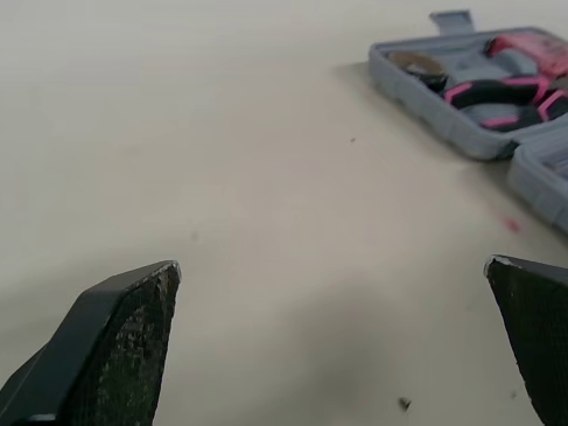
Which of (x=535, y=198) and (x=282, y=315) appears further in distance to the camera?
(x=535, y=198)

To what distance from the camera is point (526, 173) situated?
23.2cm

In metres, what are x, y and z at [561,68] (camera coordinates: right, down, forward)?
(0.211, -0.110, 0.345)

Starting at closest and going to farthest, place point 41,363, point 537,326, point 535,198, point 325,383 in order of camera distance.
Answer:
point 41,363 < point 537,326 < point 325,383 < point 535,198

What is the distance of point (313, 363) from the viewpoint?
14.9 centimetres

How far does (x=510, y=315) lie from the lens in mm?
93

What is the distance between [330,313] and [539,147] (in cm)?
16.2

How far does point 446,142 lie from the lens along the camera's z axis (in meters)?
0.269

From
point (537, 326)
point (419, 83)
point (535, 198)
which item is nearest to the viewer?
point (537, 326)

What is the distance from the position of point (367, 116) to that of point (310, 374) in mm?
177

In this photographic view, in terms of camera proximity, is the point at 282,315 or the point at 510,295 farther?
the point at 282,315

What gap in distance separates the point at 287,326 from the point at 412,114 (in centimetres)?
18.1

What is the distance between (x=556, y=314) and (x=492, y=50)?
0.347 m

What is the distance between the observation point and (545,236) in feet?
0.724

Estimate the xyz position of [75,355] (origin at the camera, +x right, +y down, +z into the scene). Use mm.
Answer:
(-28, 19, 60)

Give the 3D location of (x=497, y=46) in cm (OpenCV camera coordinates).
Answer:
(17.0, -13.3, 36.4)

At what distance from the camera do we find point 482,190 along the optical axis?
24.0cm

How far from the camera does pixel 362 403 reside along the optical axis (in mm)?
142

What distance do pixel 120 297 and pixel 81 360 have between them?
14 millimetres

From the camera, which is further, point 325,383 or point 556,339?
point 325,383

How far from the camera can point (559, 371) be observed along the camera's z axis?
2.94 inches

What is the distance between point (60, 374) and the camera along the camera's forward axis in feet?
0.188

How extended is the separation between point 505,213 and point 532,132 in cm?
5.9
